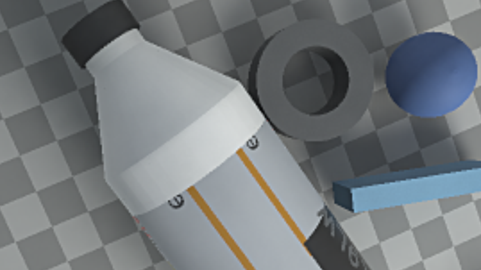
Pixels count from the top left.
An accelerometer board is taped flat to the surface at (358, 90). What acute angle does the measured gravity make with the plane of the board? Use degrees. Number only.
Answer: 88
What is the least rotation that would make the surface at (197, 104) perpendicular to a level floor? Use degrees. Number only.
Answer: 53
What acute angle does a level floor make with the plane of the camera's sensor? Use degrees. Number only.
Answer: 11
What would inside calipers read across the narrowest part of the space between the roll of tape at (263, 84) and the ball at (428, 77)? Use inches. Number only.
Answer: 0.3
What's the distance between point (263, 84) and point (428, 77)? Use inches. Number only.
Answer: 2.8
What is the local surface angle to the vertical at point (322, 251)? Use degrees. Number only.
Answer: 57
